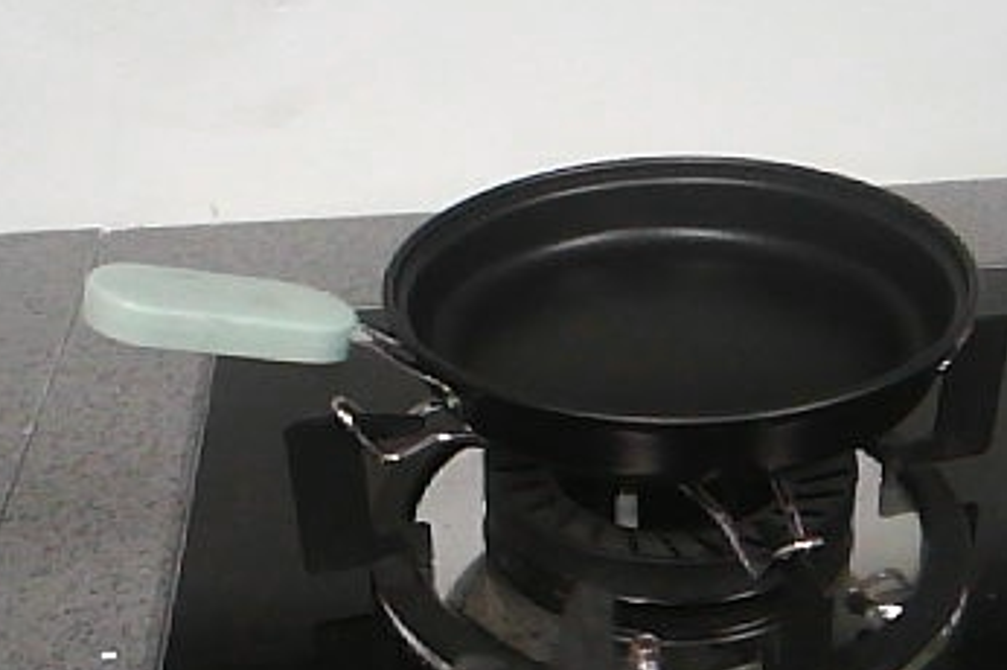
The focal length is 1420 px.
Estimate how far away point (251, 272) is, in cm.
61.2
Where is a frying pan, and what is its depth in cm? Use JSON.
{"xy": [670, 318], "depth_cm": 43.4}
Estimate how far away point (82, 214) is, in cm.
64.3
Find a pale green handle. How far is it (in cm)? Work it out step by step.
Pixel: (141, 304)
Opposite edges: (86, 297), (354, 331)
Size in pixels = √((354 − 86)² + (331 − 297)²) = 270 px
Actual size ≈ 6.3 cm
Distance = focal length × actual size ÷ size in pixels = 1420 × 6.3 ÷ 270 = 33.1 cm
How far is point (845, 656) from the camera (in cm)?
38.0
